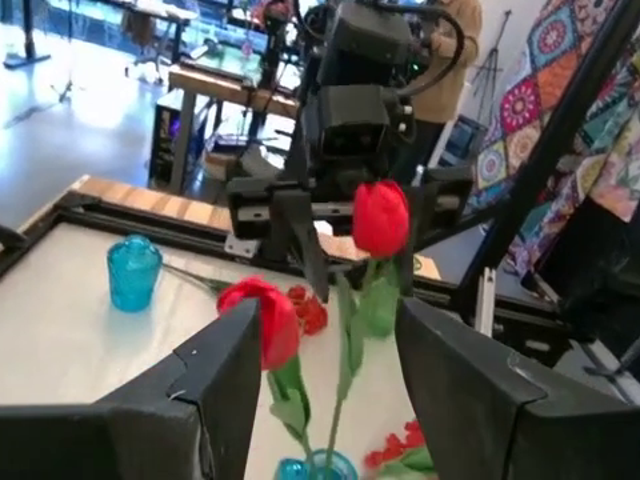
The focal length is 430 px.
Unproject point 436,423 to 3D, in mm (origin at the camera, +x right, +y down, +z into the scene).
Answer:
(23, 36, 85)

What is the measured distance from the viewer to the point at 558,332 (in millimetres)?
840

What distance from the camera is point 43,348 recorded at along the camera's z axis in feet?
1.58

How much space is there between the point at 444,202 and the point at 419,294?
20.07 inches

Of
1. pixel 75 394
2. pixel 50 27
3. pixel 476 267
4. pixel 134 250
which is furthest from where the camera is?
pixel 50 27

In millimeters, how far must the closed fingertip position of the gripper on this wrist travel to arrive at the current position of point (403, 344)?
19

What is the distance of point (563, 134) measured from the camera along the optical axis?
0.66m

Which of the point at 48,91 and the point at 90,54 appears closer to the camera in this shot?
the point at 48,91

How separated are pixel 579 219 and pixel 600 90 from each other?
91.84 inches

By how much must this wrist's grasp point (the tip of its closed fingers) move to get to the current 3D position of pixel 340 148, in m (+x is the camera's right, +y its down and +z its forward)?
(0.012, -0.085, 0.199)

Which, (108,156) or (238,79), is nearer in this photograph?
(238,79)

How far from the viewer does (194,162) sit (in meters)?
2.46

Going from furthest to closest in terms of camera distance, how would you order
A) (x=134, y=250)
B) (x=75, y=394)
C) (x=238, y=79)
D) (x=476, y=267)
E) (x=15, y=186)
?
(x=15, y=186) > (x=238, y=79) > (x=476, y=267) > (x=134, y=250) > (x=75, y=394)

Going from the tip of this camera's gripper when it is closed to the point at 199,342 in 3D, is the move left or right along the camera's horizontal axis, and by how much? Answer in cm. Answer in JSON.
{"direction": "left", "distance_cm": 2.5}

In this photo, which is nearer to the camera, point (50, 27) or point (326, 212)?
point (326, 212)

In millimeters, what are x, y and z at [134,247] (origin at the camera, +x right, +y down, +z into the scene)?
(-243, 10, 547)

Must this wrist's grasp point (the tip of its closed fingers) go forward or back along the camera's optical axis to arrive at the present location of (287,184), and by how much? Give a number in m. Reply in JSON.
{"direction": "forward", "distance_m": 0.203}

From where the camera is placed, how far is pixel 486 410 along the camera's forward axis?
6.8cm

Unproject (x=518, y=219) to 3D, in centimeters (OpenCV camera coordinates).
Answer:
(31.8, -3.3, 71.9)

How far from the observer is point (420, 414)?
9.3cm

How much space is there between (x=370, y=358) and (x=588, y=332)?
1.593ft

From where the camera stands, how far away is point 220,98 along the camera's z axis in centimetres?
186.1

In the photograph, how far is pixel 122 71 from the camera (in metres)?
4.17

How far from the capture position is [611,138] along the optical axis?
8.269ft

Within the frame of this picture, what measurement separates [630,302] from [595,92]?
1.316ft

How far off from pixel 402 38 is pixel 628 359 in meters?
2.61

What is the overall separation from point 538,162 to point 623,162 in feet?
7.30
